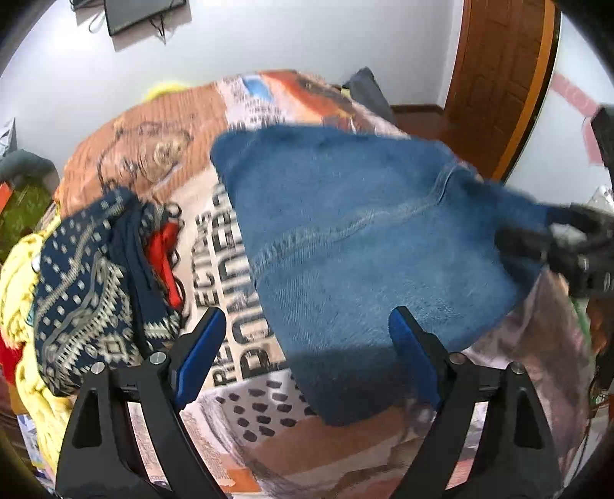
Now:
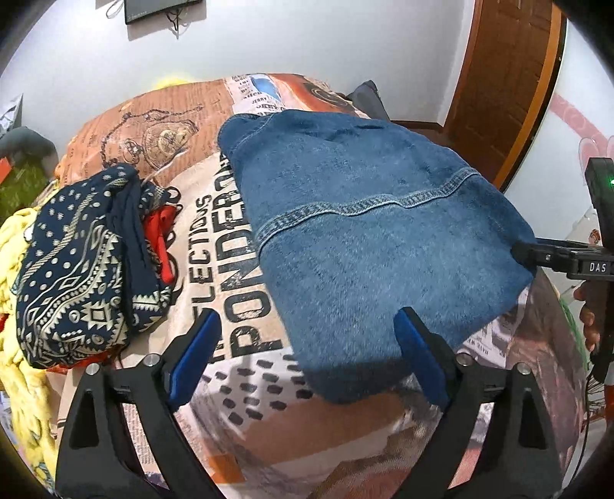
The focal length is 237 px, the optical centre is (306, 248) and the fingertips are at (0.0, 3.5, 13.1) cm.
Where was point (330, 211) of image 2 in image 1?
[318, 234]
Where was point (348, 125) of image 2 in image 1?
[335, 134]
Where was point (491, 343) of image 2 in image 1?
[495, 351]
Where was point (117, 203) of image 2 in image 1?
[118, 232]
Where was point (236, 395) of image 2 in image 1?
[249, 415]
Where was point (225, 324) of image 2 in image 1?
[235, 346]
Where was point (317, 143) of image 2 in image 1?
[305, 157]
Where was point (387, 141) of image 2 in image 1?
[374, 150]
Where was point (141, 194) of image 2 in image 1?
[141, 217]
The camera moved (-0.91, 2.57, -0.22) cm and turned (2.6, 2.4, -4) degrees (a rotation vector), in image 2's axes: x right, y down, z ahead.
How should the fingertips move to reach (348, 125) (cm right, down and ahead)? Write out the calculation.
In image 1: (335, 134)
Lens distortion: too large to triangulate
Depth ≈ 23.4 cm
Right of the camera ≈ 4.6 cm
Down from the camera ≈ -13.5 cm
Offset = (right, down, depth) − fingertips = (4.6, -13.5, 23.4) − (0.0, 3.5, 13.1) = (4.6, -17.0, 10.3) cm
Is that point where the fingertips would close? no
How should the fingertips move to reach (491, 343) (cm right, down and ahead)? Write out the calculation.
In image 1: (495, 351)
Lens distortion: too large to triangulate
Depth ≈ 15.4 cm
Right of the camera ≈ 16.9 cm
Down from the camera ≈ 8.8 cm
Offset = (right, down, depth) − fingertips = (16.9, 8.8, 15.4) − (0.0, 3.5, 13.1) = (16.9, 5.3, 2.3) cm
Is that point where the fingertips would close? no
